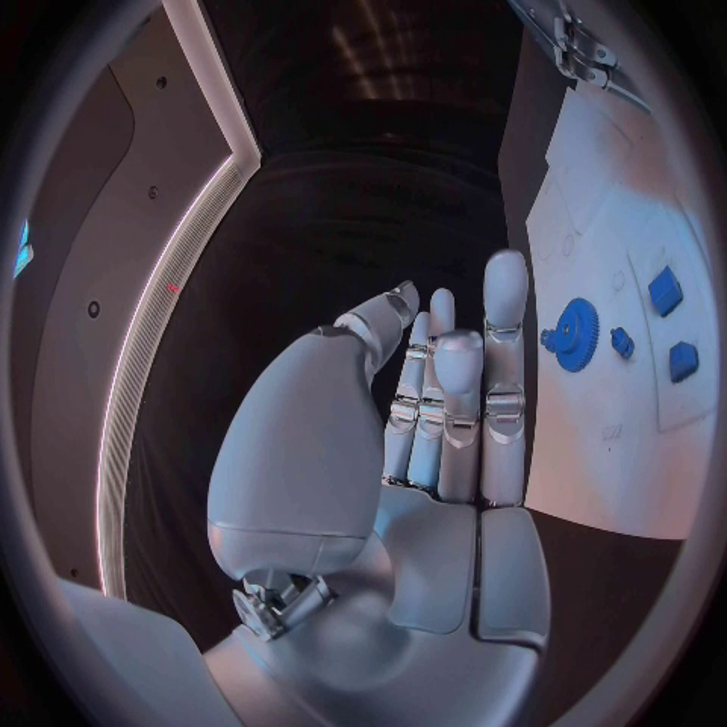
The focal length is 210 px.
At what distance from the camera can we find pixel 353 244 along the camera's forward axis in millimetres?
747

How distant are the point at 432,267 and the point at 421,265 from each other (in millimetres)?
37

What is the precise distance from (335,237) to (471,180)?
24.99 inches

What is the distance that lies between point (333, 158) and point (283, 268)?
0.597 m

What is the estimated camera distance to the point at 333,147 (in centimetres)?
92.6

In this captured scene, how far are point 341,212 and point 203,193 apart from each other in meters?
1.006

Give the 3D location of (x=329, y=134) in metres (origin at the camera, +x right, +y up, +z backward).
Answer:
(-0.208, 1.024, -0.872)

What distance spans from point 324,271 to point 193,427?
2.649ft

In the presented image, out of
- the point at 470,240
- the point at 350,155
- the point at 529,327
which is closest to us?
the point at 529,327

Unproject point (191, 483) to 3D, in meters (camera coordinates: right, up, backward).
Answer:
(-0.786, -0.430, -0.673)

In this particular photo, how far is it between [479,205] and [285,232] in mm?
845

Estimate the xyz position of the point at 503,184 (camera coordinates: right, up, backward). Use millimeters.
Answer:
(424, 448, -468)

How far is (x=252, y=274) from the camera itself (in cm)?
82.6

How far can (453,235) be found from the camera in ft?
2.216

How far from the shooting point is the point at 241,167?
0.988m

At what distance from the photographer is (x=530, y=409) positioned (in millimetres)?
232

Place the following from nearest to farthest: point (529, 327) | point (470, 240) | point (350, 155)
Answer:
point (529, 327) → point (470, 240) → point (350, 155)

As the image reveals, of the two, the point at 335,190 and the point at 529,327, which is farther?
the point at 335,190

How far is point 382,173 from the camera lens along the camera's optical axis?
2.639ft

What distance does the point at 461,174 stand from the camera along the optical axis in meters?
0.725

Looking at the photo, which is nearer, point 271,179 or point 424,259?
point 424,259

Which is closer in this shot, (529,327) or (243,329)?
(529,327)

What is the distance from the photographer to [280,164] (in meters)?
0.993
